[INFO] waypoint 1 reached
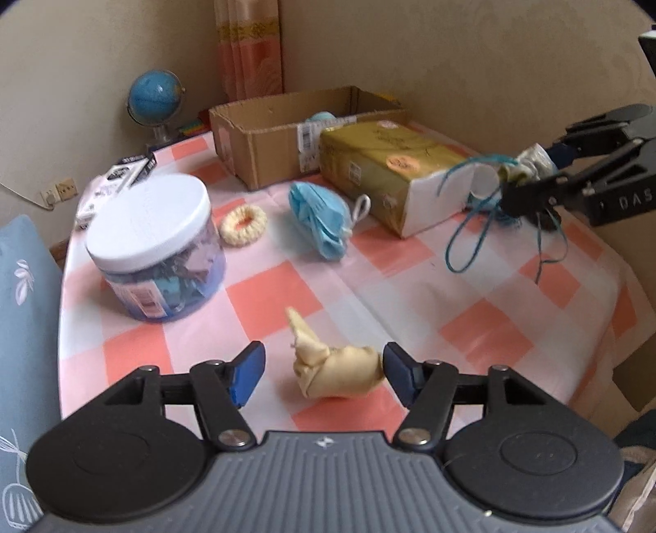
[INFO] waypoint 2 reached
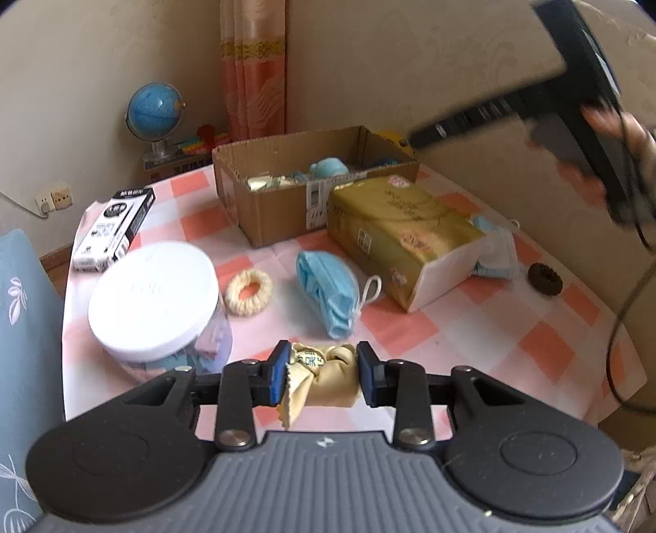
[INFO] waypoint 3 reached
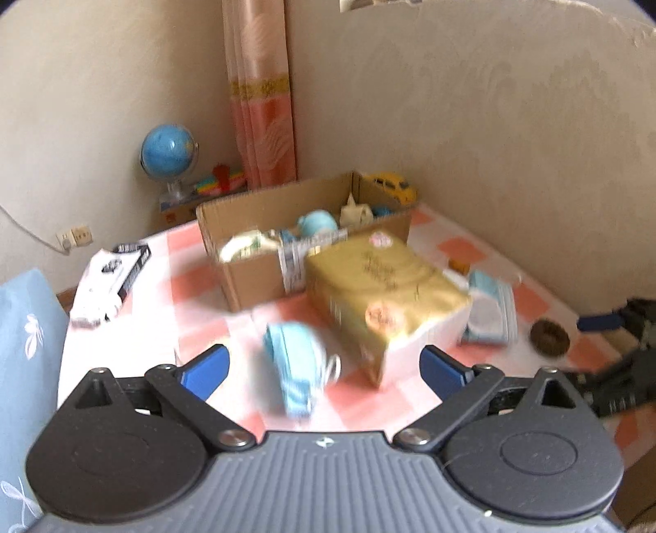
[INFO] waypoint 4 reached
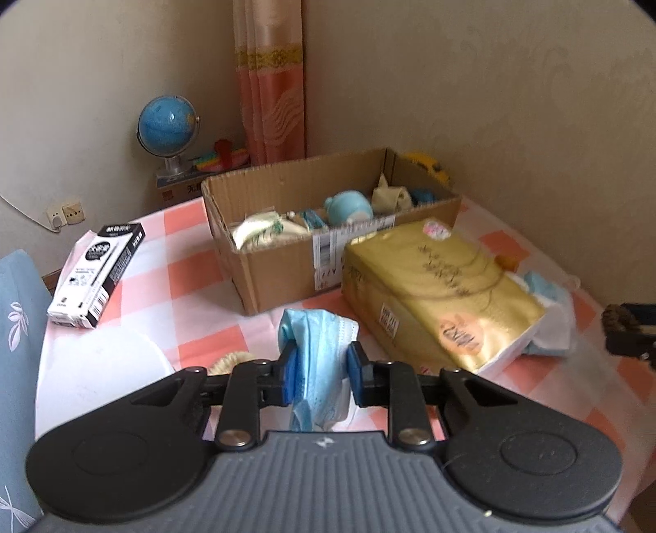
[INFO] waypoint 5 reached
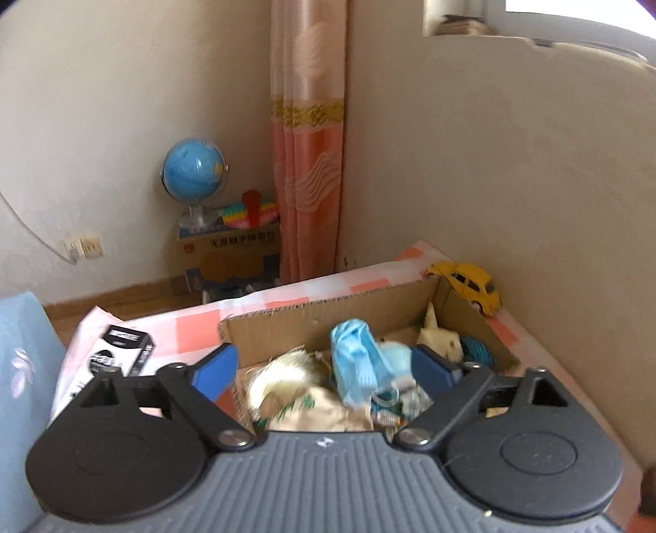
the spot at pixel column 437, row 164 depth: 18 inches.
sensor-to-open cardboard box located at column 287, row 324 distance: 11 inches.
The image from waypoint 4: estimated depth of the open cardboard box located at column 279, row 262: 9 inches.
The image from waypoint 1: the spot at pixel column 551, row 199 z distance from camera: 5 inches.
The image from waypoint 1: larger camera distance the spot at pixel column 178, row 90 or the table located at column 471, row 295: The spot at pixel column 178, row 90.
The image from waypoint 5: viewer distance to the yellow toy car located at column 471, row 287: 14 inches.
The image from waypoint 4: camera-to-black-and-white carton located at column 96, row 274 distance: 10 inches.
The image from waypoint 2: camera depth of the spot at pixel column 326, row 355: 6 inches.
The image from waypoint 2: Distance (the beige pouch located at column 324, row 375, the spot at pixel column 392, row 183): 9 inches.
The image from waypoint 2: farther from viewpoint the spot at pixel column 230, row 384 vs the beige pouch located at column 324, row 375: The beige pouch located at column 324, row 375.
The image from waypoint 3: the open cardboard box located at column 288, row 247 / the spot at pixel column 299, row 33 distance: 29 inches.
